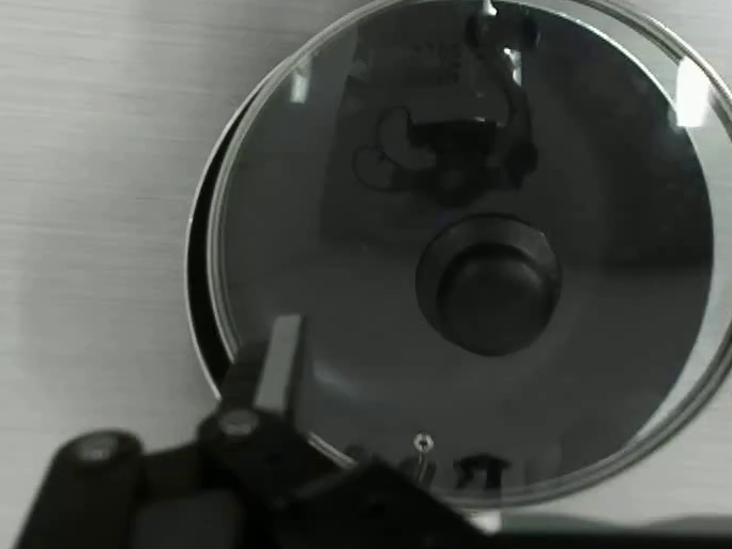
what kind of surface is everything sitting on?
brushed silver-grey metal-look surface
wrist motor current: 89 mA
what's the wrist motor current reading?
The wrist motor current reads 89 mA.
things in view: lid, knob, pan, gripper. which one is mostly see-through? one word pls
Lid
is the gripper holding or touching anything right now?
A finger is at the rim on the lower left, but I can't tell if it's actually gripping it.
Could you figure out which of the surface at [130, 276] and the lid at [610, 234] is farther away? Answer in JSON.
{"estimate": "surface at [130, 276]"}
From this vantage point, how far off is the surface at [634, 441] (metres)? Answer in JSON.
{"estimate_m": 0.396}
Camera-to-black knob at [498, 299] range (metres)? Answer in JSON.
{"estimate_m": 0.317}
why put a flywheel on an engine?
It stores rotational energy and smooths out speed changes between power strokes.
